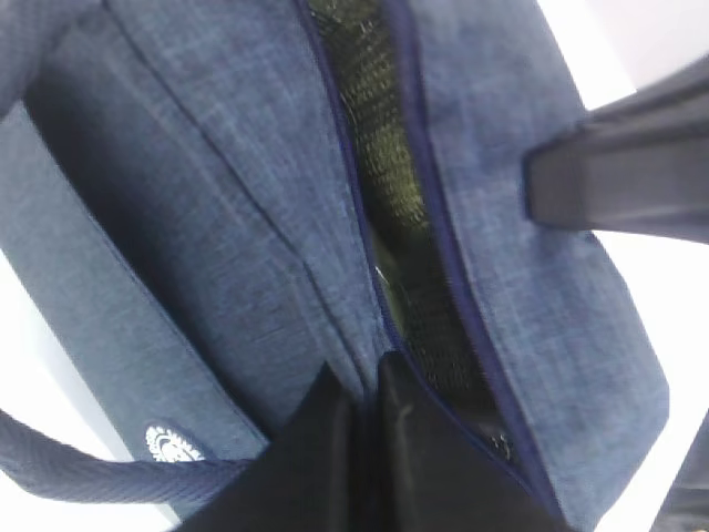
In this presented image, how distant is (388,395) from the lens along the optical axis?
0.097 metres

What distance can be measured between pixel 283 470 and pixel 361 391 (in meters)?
0.025

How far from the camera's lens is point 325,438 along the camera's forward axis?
83 mm

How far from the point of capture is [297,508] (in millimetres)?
65

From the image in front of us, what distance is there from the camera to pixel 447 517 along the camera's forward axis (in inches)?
2.50

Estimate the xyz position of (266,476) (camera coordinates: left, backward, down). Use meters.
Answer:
(0.012, -0.073, 0.030)

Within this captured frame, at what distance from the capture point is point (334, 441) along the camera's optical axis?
0.270ft

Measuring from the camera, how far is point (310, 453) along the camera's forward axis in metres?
0.079

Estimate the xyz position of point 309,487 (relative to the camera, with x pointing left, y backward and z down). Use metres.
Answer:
(0.006, -0.070, 0.030)

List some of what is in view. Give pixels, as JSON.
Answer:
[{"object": "small white logo", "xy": [171, 442]}]

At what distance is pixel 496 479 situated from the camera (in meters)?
0.073

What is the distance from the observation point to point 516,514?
64mm
